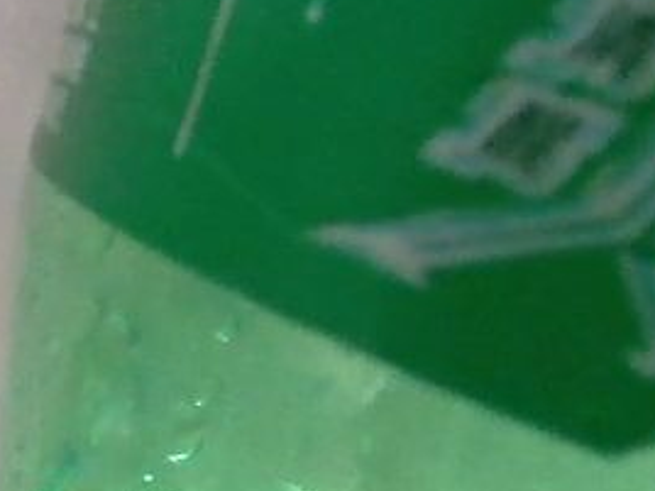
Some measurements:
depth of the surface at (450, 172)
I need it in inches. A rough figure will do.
The camera is 5in from the surface at (450, 172).
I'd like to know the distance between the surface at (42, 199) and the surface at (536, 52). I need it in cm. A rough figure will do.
Around 7cm.
